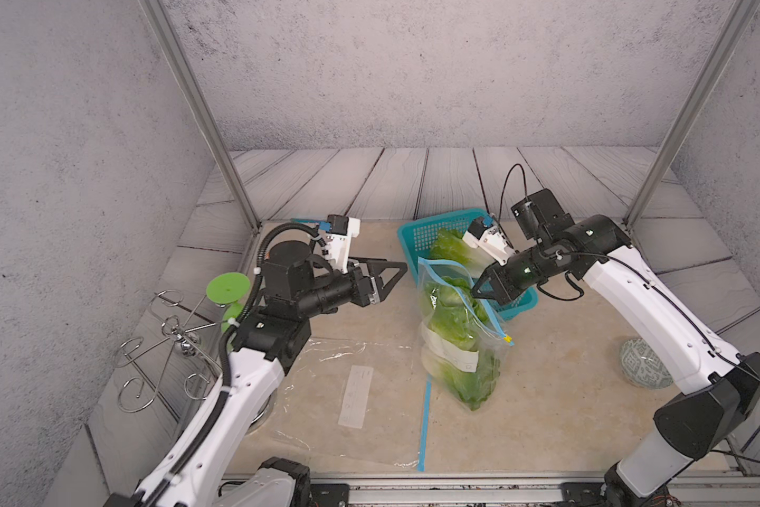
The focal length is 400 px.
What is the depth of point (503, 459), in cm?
80.5
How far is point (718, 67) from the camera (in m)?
0.88
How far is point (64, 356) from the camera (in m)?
0.61
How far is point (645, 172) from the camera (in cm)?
113.7
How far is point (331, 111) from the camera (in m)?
1.00
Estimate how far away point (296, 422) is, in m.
0.85
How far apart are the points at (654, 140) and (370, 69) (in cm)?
76.0
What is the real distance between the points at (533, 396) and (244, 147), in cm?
96.5
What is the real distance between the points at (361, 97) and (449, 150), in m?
0.27
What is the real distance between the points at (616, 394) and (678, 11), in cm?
83.0
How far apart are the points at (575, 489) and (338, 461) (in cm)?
46.1
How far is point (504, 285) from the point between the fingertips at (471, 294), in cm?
10.7
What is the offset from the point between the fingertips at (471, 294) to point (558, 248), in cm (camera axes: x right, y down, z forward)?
9.1, -8.3, -20.0
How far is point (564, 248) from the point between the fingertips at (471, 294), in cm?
24.6
